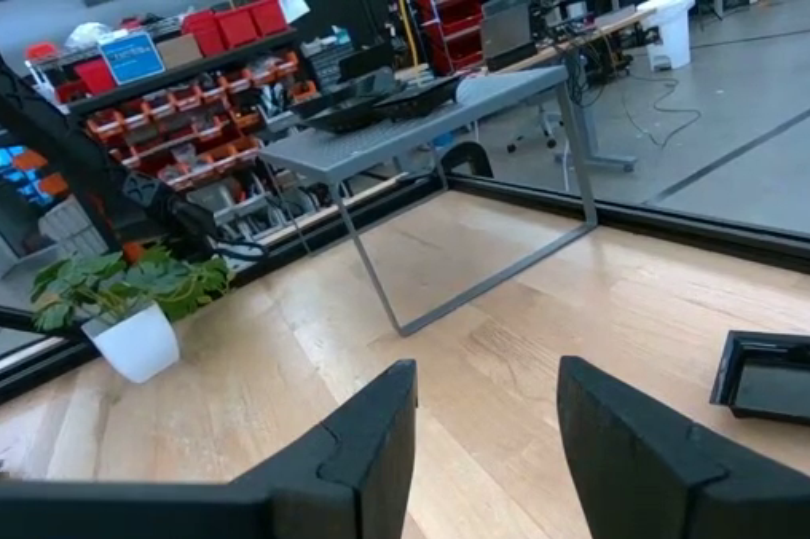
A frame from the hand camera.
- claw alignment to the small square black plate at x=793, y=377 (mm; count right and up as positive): (177, -81)
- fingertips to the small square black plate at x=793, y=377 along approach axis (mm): 138
